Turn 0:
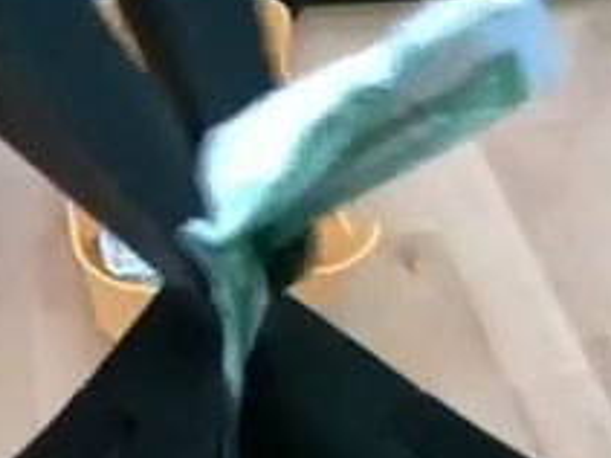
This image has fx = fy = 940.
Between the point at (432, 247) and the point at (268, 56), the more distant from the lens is the point at (432, 247).
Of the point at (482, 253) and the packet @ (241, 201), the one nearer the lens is the packet @ (241, 201).
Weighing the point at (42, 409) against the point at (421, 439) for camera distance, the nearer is the point at (421, 439).
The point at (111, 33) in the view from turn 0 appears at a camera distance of 8.7 cm.
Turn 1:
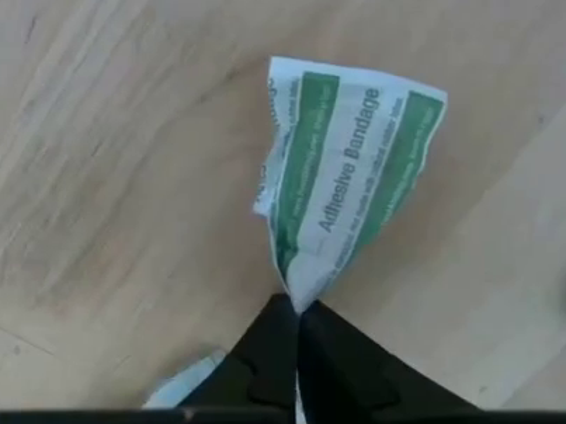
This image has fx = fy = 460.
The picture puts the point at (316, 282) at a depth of 9.6 cm.
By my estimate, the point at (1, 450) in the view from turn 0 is 42.5 cm from the camera.
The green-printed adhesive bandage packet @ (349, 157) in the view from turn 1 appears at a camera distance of 8.9 cm.
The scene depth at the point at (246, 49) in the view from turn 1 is 8.6 cm.
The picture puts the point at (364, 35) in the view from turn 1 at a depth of 8.8 cm.
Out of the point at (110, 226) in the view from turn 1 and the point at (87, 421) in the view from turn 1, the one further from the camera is the point at (110, 226) in the view from turn 1.
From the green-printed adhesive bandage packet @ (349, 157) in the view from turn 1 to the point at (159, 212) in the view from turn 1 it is 4.1 cm.
